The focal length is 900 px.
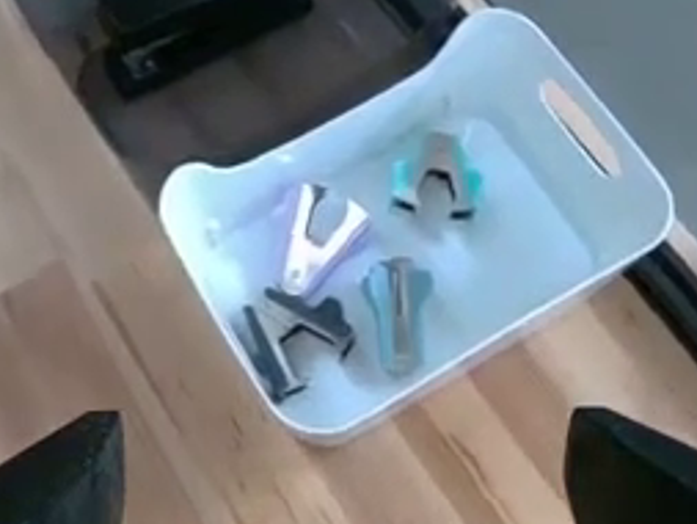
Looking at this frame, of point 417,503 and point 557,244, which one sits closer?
point 417,503

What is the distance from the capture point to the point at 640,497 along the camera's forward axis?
0.298ft

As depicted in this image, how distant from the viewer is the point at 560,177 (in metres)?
0.460

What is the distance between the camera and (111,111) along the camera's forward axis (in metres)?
0.494

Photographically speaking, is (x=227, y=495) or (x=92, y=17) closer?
(x=227, y=495)

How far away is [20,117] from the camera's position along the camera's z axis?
0.493m

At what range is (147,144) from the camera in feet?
1.600

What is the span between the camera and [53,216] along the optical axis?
47.1 centimetres

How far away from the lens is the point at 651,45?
1.580 m

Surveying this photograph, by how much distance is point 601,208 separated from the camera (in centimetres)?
44.1

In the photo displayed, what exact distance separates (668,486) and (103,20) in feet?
1.425

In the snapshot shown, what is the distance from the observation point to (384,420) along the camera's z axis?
0.435 metres

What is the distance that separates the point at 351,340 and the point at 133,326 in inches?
4.48

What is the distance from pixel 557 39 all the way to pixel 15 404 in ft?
4.399

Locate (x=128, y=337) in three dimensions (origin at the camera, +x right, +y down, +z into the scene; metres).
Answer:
(-0.113, 0.039, 0.448)

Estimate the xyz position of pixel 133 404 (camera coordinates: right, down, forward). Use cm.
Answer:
(-10.8, 7.1, 43.5)

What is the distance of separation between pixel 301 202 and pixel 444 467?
14.8 cm

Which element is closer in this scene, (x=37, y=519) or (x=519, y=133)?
(x=37, y=519)

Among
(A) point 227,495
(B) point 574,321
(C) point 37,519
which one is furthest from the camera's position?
(B) point 574,321

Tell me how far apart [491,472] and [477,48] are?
8.10 inches

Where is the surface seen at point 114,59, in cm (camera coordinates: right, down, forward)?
(-12.9, -11.1, 48.1)

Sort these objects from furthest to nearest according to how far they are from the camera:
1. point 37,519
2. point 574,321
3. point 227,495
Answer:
point 574,321 → point 227,495 → point 37,519

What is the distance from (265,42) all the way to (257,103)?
0.040 metres
